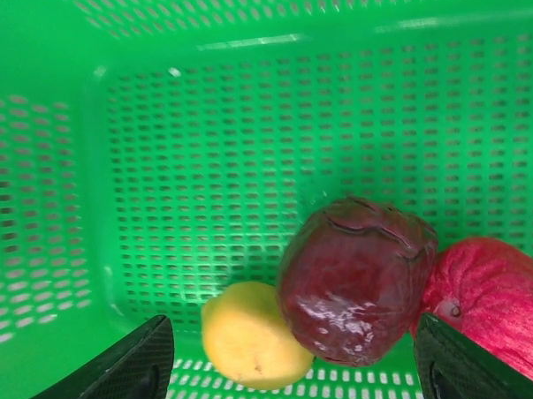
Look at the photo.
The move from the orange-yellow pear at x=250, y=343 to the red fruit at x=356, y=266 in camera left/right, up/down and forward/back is 4.9 centimeters to the right, 4.8 centimeters up and 3.6 centimeters back.
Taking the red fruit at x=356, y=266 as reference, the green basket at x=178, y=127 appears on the left side in the photo.
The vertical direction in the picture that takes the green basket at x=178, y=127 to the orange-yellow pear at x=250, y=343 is down.
